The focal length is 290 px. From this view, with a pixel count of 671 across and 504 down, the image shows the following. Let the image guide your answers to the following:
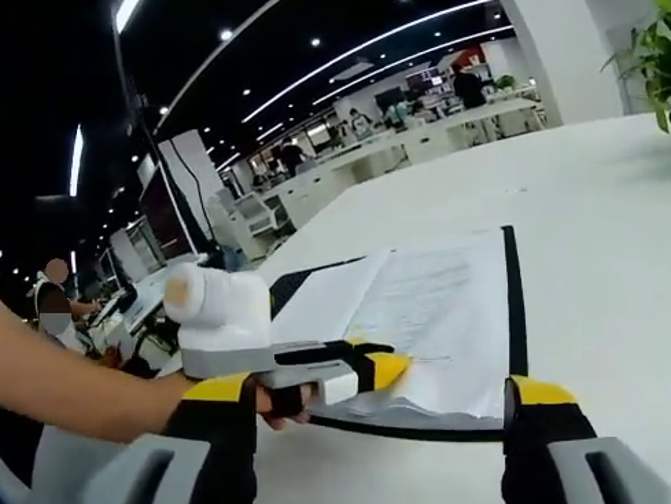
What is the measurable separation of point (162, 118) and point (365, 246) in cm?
449.8

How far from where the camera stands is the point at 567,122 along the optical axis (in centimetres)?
174.0

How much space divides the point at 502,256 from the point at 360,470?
282 millimetres

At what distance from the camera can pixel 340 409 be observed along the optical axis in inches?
8.98

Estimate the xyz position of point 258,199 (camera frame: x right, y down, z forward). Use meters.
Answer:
(-0.914, -0.610, 3.309)

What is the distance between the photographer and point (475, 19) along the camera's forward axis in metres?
4.041

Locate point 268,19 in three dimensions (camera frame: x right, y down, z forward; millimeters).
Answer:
(-989, -2965, 2788)

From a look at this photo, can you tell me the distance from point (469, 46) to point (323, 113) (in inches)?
139.40

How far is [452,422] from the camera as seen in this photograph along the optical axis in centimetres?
17.0

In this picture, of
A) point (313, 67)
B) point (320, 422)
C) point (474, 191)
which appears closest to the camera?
point (320, 422)

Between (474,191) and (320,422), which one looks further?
(474,191)

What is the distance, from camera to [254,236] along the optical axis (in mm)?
3530

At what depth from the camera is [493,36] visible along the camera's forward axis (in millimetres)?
4197

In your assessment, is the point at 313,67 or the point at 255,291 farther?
the point at 313,67

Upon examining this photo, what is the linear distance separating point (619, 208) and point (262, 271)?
31.08 inches

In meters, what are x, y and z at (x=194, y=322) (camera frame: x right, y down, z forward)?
(-0.087, 0.041, 0.158)

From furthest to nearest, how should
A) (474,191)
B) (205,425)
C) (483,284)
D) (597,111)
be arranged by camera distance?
1. (597,111)
2. (474,191)
3. (483,284)
4. (205,425)

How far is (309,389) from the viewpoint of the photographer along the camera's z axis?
18.3cm

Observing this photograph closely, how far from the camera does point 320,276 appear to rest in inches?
21.17

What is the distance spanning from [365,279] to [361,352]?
0.633 feet

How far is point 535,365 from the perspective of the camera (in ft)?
0.575

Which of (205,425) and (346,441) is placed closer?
(205,425)

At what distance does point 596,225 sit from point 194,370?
1.474 ft
